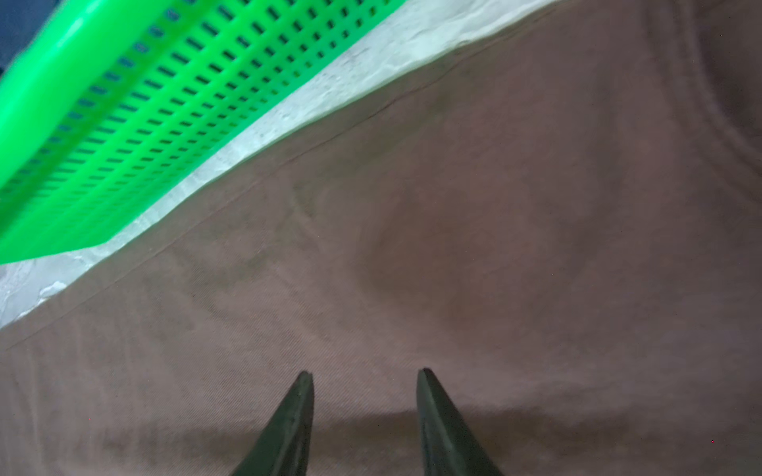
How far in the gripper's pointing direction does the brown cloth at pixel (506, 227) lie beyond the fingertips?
Approximately 44 mm
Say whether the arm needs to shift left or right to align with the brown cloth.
Right
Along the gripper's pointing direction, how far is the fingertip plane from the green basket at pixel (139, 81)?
Approximately 40 mm
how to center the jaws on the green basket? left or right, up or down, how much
Left: 73 mm, up: 90 mm
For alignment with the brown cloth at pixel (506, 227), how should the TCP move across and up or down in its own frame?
Right: 65 mm, up: 37 mm
